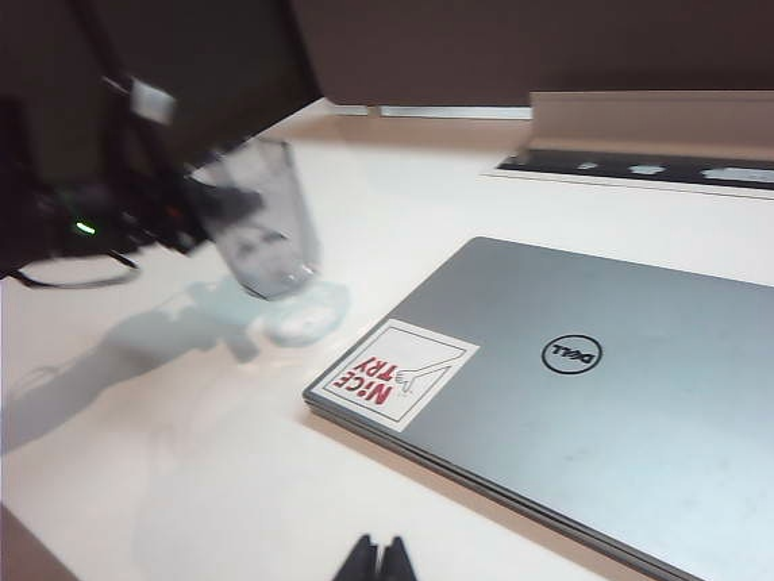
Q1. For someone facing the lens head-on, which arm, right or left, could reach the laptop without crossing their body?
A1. left

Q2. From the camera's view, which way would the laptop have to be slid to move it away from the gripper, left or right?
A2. right

